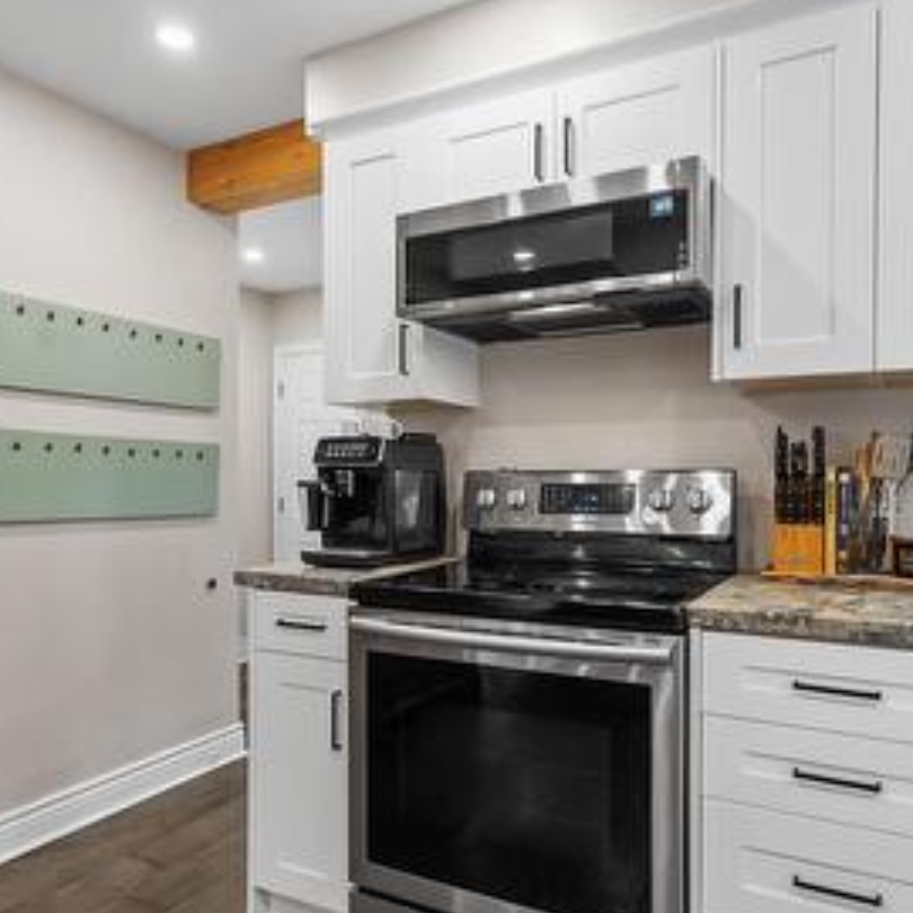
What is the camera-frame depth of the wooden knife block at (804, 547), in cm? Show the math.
Edges: (769, 550), (831, 550)
Actual size across the view ≈ 14.5 cm
Size in the image = 831 − 769 = 62 px
Focal length ≈ 780 px
Distance from the camera = focal length × actual size ÷ size in the image = 780 × 14.5 ÷ 62 = 182.4 cm
